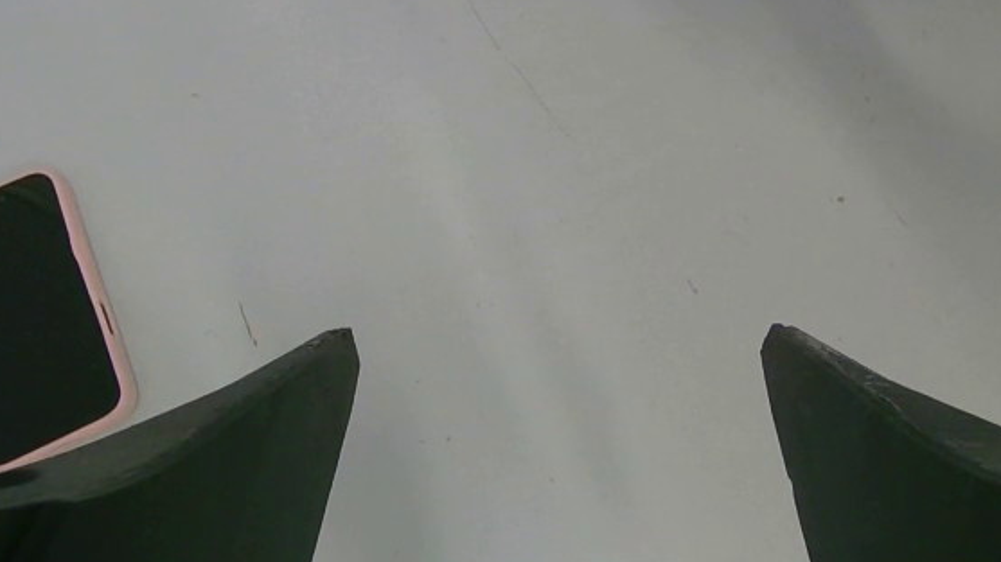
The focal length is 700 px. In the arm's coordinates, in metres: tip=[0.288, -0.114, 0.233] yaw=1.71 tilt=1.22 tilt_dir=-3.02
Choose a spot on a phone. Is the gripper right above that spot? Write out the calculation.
Phone: at (42, 315)
Spot straight below the gripper: (554, 437)
Offset right in the image ≈ -0.265 m
Offset up in the image ≈ 0.061 m
Image right, in the arm's axes = (cos(yaw), sin(yaw)) = (cos(1.71), sin(1.71)) = (-0.139, 0.990)
Image up, in the arm's axes = (-sin(yaw), cos(yaw)) = (-0.990, -0.139)
Move = offset right × image right + offset up × image up = -0.265 × (-0.139, 0.990) + 0.061 × (-0.990, -0.139) = (-0.024, -0.271) m
Goal = tip + move = (0.288, -0.114) + (-0.024, -0.271) = (0.264, -0.385) m
Length of the move = √((-0.024)² + (-0.271)²) = 0.272 m
Lined up (within 0.02 m)? 0.272 ≥ 0.02, so no
